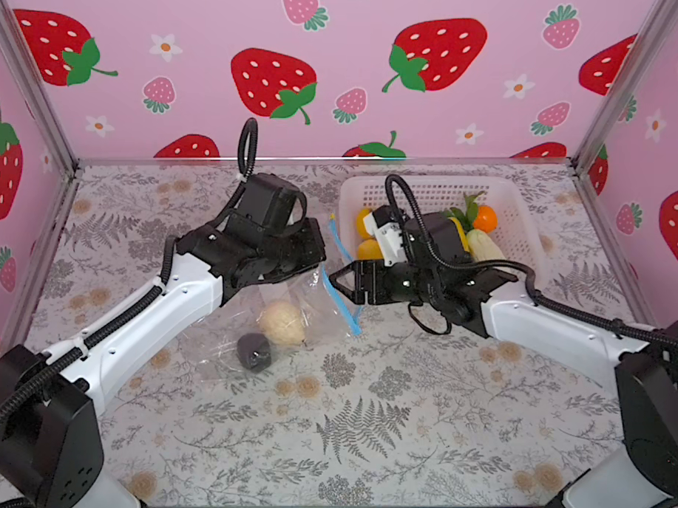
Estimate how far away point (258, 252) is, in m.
0.631
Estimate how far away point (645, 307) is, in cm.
105.8
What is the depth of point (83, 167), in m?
1.255
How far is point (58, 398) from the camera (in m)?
0.429
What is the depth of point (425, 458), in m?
0.835
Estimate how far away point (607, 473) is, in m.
0.570
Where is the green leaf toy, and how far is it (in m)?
(473, 209), 1.067 m
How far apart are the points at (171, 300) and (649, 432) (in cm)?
44.5
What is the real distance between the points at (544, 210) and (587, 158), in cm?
20.3
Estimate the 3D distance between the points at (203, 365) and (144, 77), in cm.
59.0
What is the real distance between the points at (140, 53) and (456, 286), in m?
0.762
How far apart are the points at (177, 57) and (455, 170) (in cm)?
65.9
